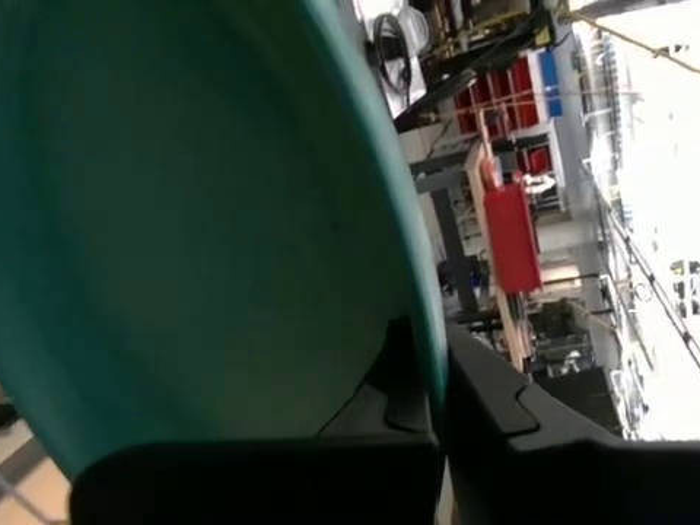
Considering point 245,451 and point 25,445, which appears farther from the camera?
point 25,445

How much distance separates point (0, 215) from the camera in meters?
0.160

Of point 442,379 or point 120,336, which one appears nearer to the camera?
point 442,379

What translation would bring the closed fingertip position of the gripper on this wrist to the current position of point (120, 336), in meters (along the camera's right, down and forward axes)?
(-0.101, 0.007, 0.065)

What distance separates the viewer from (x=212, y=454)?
1.43 inches

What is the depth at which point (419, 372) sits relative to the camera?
7.8 centimetres

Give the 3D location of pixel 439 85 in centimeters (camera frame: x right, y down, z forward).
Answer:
(24.0, -47.2, 124.1)

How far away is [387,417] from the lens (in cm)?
6.3

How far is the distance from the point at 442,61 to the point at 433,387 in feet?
4.328

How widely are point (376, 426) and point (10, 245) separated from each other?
0.507ft

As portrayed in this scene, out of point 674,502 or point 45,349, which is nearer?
point 674,502

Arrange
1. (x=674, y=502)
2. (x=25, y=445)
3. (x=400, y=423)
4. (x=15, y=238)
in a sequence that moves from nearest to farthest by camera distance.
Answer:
(x=674, y=502) < (x=400, y=423) < (x=15, y=238) < (x=25, y=445)

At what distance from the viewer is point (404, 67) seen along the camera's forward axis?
1074 millimetres

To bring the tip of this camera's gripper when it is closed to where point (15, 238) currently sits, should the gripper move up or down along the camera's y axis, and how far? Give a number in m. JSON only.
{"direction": "up", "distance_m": 0.027}

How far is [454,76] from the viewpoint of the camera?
1.230 m

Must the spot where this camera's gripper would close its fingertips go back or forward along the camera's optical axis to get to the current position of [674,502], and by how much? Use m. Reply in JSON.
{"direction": "back", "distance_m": 0.074}

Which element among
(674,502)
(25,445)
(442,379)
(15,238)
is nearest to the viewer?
(674,502)

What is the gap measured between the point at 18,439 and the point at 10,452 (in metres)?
0.011

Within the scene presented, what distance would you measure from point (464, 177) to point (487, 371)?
8.018ft

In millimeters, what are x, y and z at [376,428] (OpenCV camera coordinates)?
(4, 22, 61)

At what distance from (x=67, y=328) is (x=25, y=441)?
32.2 centimetres

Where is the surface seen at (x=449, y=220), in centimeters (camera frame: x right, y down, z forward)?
(63.0, -26.0, 292.2)

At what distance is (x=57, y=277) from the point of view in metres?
0.168

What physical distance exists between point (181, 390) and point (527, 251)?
234.3 centimetres

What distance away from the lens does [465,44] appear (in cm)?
127.8

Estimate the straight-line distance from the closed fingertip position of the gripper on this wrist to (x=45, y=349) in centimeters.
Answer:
13.7

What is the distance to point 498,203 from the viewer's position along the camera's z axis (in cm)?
230.2
